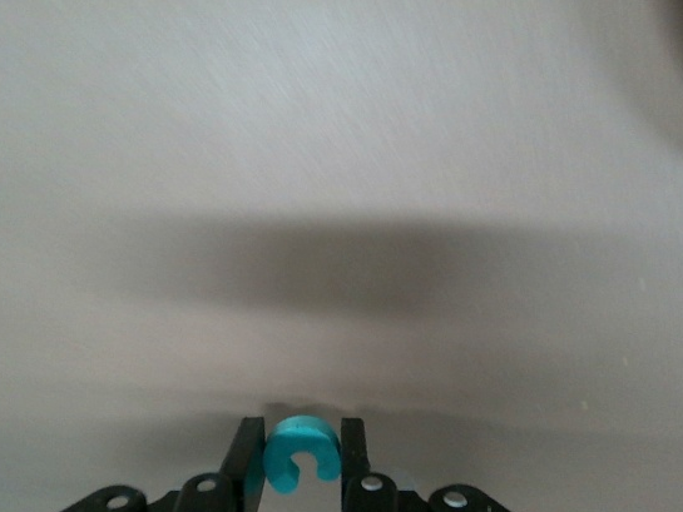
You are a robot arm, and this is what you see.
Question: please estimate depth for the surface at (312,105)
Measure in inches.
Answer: The surface at (312,105) sits about 6.1 in away.

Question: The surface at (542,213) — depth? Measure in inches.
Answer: Roughly 6.3 in.

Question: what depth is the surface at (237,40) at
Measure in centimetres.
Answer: It's 15.1 cm away.

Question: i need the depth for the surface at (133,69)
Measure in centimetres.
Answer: That's 15.2 cm.

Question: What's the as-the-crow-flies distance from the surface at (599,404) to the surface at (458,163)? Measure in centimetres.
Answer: Close to 10.1 cm.

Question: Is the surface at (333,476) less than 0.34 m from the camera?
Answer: yes

